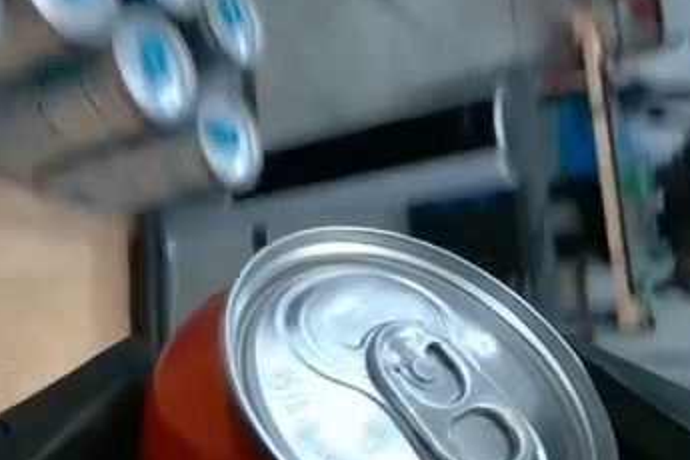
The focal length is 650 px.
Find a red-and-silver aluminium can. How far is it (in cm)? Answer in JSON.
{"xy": [381, 457], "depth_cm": 7.2}
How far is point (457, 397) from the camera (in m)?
0.083
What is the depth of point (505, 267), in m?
2.588
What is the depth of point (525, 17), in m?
3.053
